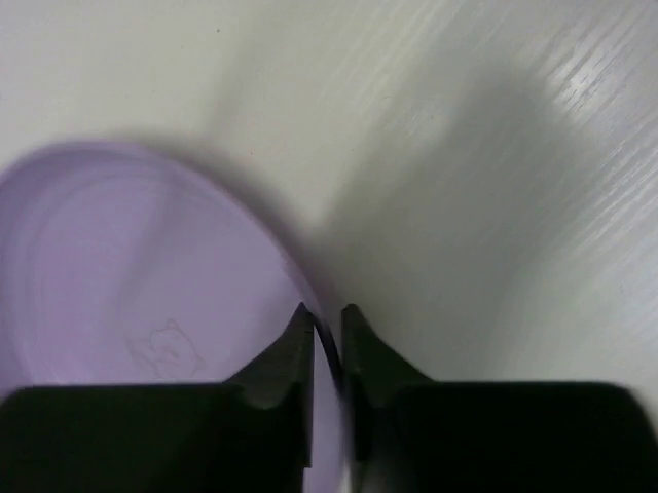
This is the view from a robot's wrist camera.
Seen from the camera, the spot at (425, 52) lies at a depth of 12.2 cm.
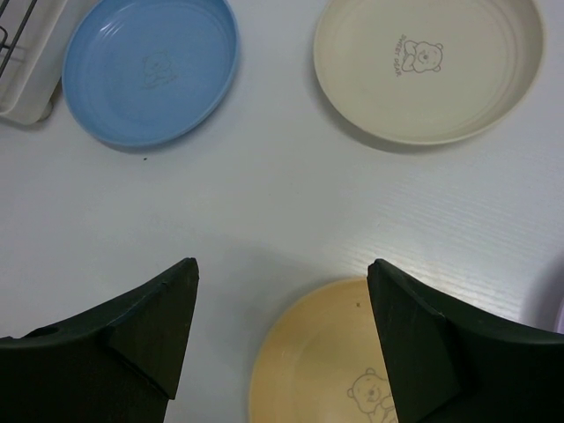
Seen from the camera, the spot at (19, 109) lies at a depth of 35.7 cm.
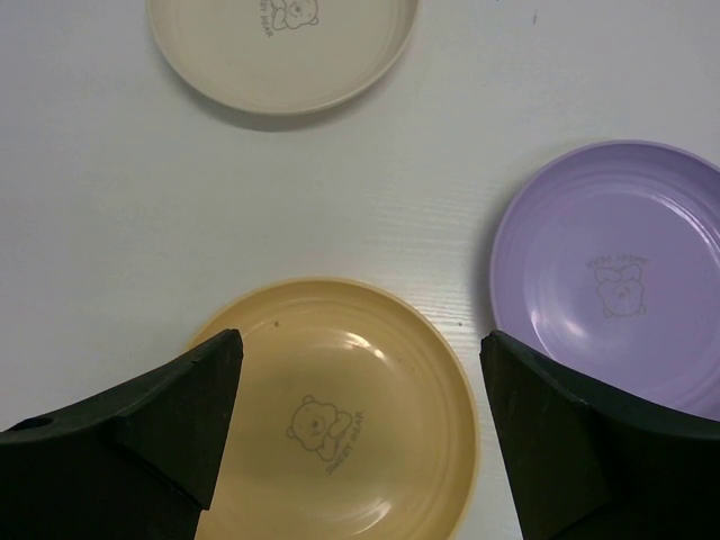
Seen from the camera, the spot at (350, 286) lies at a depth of 28.6 cm.
